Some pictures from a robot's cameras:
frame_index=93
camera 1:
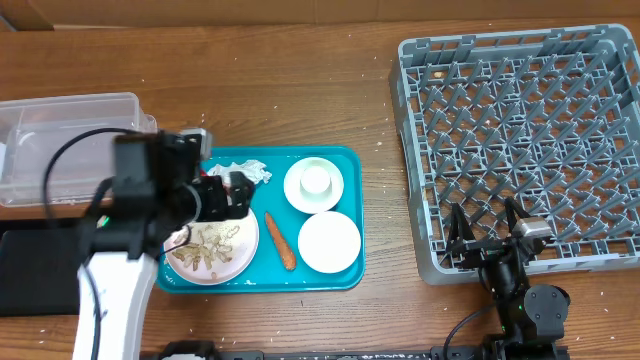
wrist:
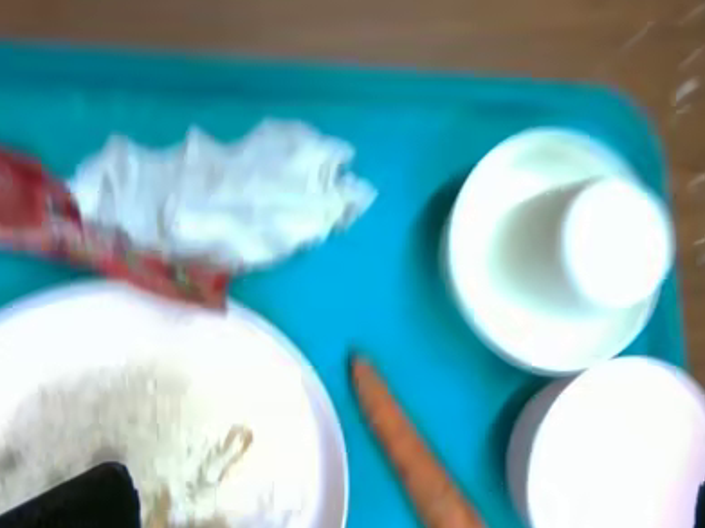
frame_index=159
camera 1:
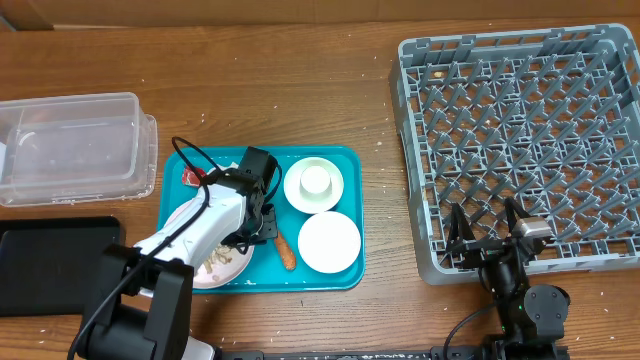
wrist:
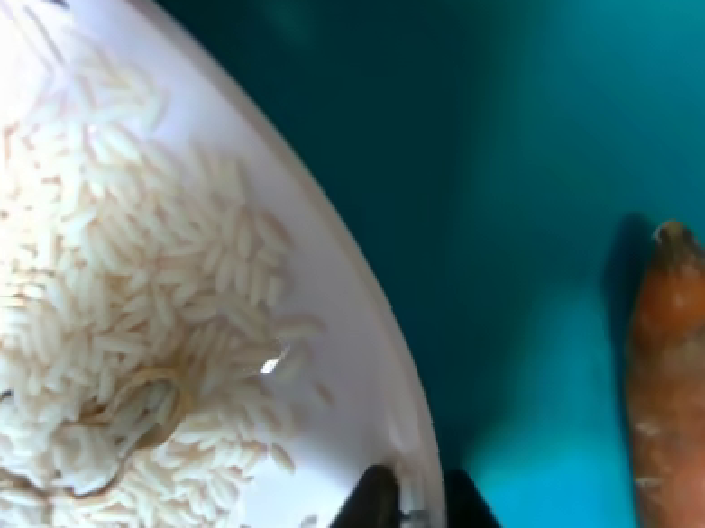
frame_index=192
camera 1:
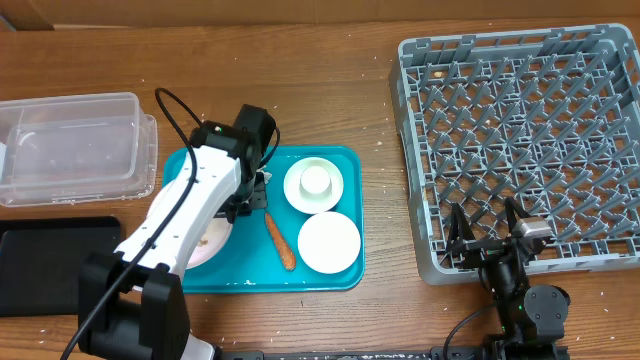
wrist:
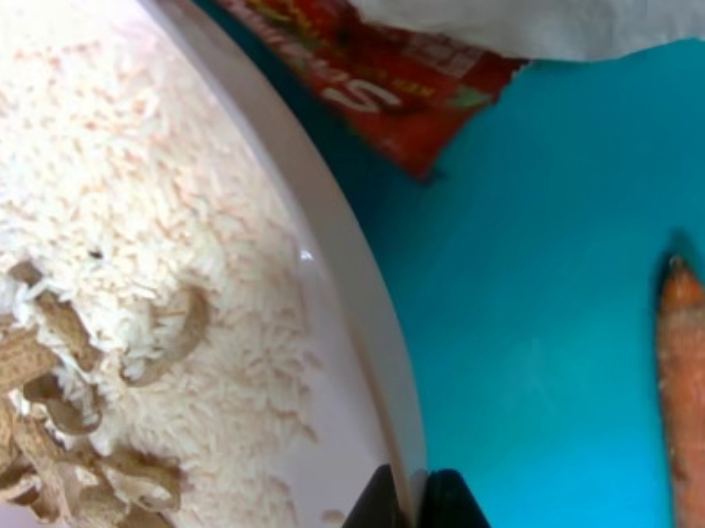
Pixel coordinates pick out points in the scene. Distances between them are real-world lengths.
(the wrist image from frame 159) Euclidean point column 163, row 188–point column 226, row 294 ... 1.6 cm
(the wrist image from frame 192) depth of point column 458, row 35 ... 11.6 cm
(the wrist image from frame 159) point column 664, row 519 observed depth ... 7.3 cm
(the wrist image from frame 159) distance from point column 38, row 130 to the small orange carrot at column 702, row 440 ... 8.8 cm
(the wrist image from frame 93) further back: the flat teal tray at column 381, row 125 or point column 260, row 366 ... The flat teal tray at column 381, row 125
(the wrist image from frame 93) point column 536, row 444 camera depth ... 25.8 cm
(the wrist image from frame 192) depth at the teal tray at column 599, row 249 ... 15.6 cm
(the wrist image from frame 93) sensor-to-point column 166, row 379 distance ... 26.5 cm
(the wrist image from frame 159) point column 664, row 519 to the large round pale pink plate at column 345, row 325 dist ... 5.1 cm
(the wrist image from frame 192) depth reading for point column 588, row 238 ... 15.6 cm
